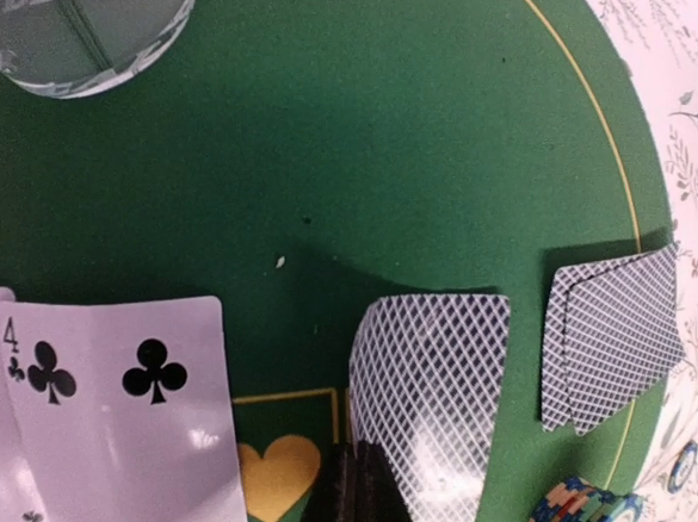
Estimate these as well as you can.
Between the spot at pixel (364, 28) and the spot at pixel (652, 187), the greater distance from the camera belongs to the spot at pixel (652, 187).
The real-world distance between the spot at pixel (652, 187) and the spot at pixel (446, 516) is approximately 16 centimetres.
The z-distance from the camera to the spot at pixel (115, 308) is 8 centimetres.
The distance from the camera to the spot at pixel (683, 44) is 16 centimetres.
